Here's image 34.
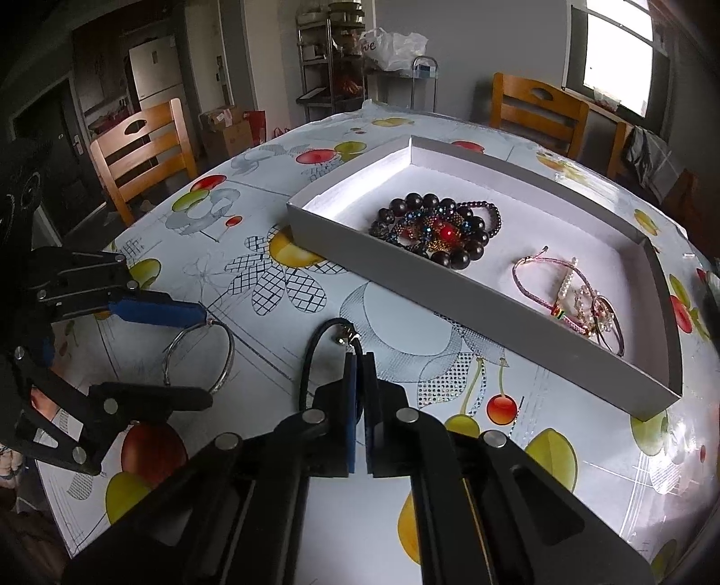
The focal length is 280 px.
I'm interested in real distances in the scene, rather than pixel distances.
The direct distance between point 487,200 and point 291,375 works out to 9 inches.
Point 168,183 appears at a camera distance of 89 inches.
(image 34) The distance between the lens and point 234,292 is 7 inches.
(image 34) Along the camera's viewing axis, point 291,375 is 5 inches out.
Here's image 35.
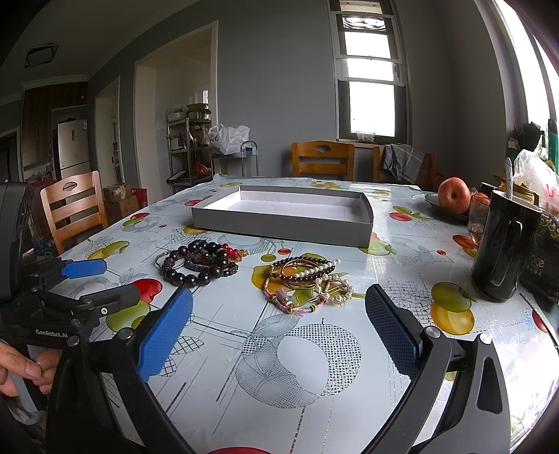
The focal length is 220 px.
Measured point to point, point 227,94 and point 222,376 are 70 inches apart.
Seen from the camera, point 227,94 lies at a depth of 56 inches.
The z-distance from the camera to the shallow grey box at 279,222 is 12 inches.
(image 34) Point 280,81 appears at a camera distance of 70 inches.
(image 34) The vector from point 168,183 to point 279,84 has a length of 60 inches.
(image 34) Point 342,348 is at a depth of 6 inches.
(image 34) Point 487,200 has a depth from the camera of 10 inches.
